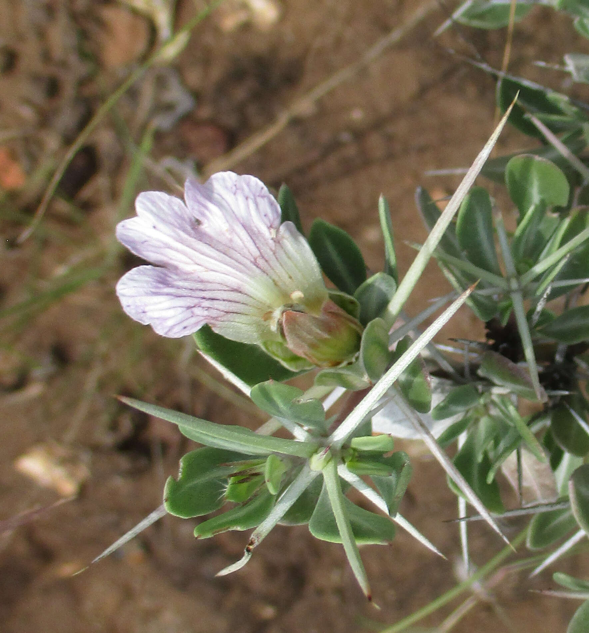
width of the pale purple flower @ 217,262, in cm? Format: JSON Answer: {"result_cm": 2.4}
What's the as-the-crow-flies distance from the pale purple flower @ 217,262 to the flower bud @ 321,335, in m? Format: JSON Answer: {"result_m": 0.015}
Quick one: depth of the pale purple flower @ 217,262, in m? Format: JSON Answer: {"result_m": 0.103}
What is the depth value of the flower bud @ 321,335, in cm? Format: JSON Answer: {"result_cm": 10.3}
